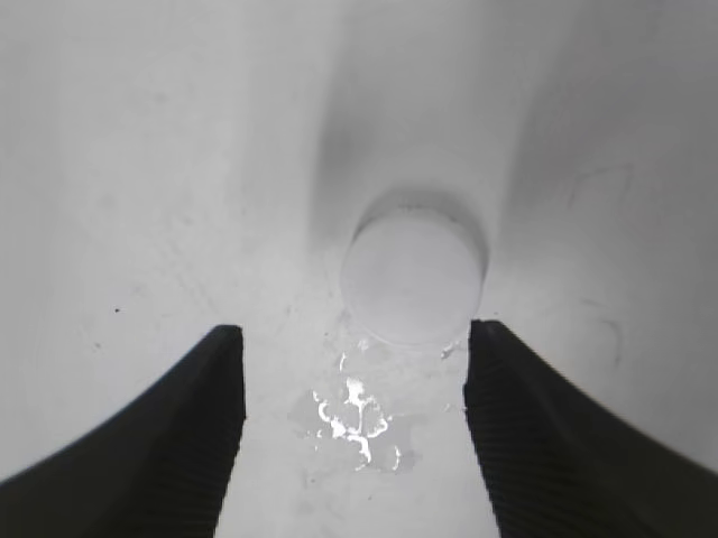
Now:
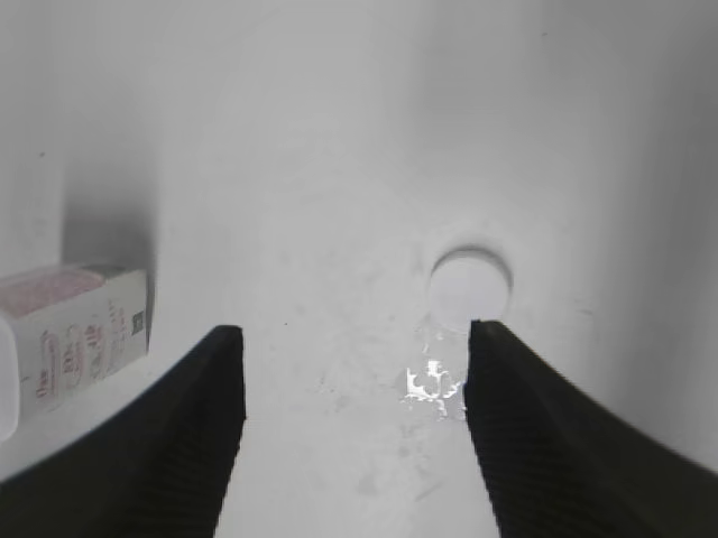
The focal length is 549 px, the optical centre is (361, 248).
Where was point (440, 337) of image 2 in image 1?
[364, 347]
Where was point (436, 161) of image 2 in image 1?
[368, 41]
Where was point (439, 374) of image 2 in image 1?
[362, 402]
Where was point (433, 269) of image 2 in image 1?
[354, 235]
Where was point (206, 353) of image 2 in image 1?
on the gripper
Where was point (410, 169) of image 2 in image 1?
[320, 55]
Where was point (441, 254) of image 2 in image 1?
[371, 211]
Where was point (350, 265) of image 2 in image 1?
[220, 221]
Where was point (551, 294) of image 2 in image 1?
[551, 286]
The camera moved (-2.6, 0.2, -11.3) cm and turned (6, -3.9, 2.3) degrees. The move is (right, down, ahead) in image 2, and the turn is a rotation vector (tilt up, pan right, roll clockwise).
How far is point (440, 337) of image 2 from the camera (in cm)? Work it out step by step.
Match in image 1: (364, 347)
Lens distortion: small
Without the rotation = (364, 347) rotated by (-6, 3.9, -2.3) degrees = (407, 407)
Parallax in y = 407 - 337 = 70 px
Pixels from centre = 407 - 248 = 159 px
Depth = (focal length × move down - pixels from centre × move ahead) / parallax = (549 × 0.2 - 159 × (-11.3)) / 70 = (109.8 - (-1796.7)) / 70 = 1906.5 / 70 = 27.2 cm
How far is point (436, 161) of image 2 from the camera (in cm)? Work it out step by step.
Match in image 1: (368, 41)
Lens distortion: small
Without the rotation = (368, 41) rotated by (-6, 3.9, -2.3) degrees = (398, 103)
Parallax in y = 103 - 161 = -58 px
Pixels from centre = 103 - 248 = -145 px
Depth = (focal length × move down - pixels from centre × move ahead) / parallax = (549 × 0.2 - (-145) × (-11.3)) / (-58) = (109.8 - 1638.5) / (-58) = -1528.7 / (-58) = 26.4 cm
